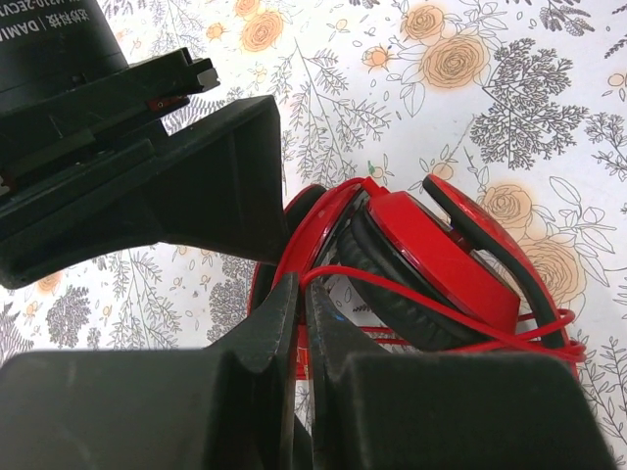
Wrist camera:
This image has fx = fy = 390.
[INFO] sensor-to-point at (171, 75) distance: 12.7cm
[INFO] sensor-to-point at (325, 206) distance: 18.2cm
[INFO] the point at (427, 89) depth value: 25.6cm
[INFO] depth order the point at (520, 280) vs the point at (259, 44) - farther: the point at (259, 44)
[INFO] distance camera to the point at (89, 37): 11.6cm
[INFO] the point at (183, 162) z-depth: 12.7cm
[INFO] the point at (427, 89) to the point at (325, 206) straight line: 13.4cm
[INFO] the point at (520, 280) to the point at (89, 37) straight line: 18.2cm
